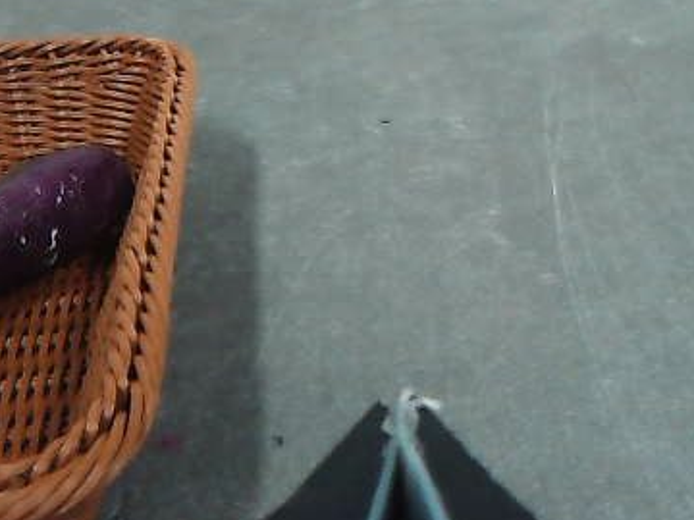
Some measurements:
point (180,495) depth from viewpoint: 27 cm
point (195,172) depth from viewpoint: 44 cm
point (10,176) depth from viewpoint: 33 cm
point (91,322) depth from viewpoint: 33 cm
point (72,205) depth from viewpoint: 33 cm
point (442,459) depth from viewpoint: 11 cm
